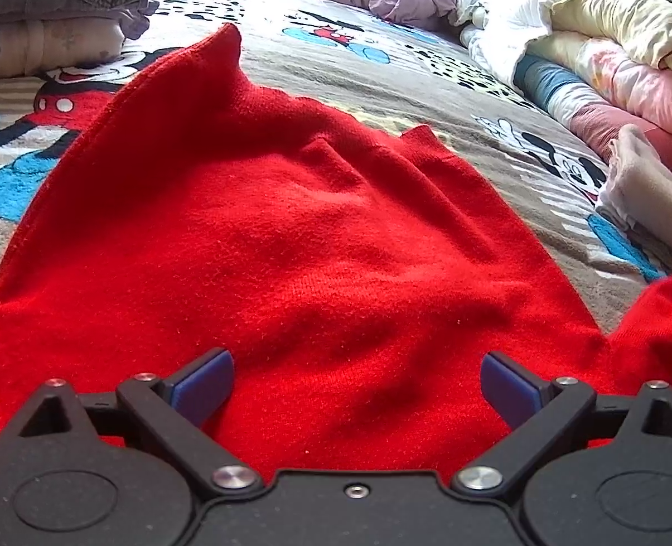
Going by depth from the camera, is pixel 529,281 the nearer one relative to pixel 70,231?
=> No
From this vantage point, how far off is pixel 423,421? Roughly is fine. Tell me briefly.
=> Pixel 423,421 appears at a camera distance of 15 centimetres.
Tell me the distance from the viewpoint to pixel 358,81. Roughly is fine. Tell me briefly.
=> Along the camera's viewing axis, pixel 358,81 is 45 centimetres out.
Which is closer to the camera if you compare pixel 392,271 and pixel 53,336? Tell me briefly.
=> In the depth comparison of pixel 392,271 and pixel 53,336, the closer one is pixel 53,336.
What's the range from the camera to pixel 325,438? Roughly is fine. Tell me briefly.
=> Looking through the camera, pixel 325,438 is about 13 centimetres away.
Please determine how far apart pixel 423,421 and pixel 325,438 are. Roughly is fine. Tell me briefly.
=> A straight line from pixel 423,421 to pixel 325,438 would be 4 centimetres long.
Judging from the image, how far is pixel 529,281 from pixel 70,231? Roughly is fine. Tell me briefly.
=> The direct distance between pixel 529,281 and pixel 70,231 works out to 25 centimetres.
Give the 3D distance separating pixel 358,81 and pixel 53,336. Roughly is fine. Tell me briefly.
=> distance from pixel 358,81 to pixel 53,336 is roughly 43 centimetres
